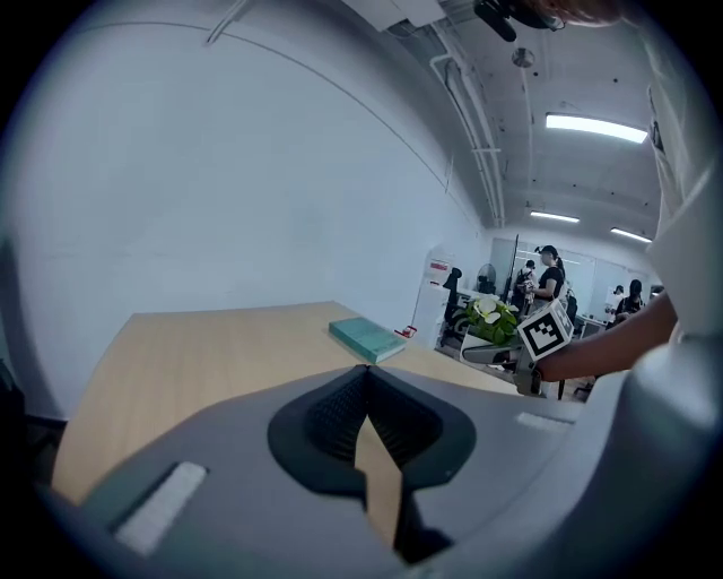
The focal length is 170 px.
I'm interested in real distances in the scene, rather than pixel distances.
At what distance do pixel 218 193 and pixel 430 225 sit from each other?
189.5 centimetres

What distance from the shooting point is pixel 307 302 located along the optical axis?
0.949 meters

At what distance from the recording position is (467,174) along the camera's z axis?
2435mm

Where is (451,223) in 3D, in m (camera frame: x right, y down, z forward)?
(1.282, -0.932, 2.244)

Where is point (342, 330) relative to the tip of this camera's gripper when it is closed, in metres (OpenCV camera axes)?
(-0.081, 0.102, 0.482)

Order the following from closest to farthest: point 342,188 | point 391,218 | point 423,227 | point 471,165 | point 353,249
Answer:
point 342,188 → point 353,249 → point 391,218 → point 423,227 → point 471,165

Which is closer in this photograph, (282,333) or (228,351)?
(228,351)

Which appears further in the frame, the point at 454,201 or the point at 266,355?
the point at 454,201

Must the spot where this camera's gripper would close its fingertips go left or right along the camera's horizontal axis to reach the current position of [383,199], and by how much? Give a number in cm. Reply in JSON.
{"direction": "right", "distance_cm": 14.2}

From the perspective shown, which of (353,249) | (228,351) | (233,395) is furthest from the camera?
(353,249)

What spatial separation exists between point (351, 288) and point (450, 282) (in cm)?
192.2

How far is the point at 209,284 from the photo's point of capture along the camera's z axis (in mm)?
579

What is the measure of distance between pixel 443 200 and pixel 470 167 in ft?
5.562

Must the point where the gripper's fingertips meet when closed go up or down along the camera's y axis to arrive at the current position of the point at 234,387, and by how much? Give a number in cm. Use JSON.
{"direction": "down", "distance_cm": 16.2}

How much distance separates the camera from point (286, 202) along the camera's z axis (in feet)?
2.403

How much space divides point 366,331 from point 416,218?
4.418 ft

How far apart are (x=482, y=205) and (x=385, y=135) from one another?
3995 mm

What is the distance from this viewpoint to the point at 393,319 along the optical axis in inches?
65.98

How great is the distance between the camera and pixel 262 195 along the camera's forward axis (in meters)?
0.647

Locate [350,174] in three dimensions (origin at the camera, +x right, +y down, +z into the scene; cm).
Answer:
(-7.7, -69.0, 93.5)

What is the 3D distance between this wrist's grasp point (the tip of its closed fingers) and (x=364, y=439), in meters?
0.253

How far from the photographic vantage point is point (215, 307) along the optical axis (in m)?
0.608

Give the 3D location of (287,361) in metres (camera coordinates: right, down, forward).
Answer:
(-0.206, 0.202, 0.420)

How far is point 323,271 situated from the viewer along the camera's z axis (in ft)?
3.221

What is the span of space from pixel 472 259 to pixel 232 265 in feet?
14.911

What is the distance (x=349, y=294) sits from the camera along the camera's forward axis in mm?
1174

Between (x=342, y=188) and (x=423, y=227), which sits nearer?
(x=342, y=188)
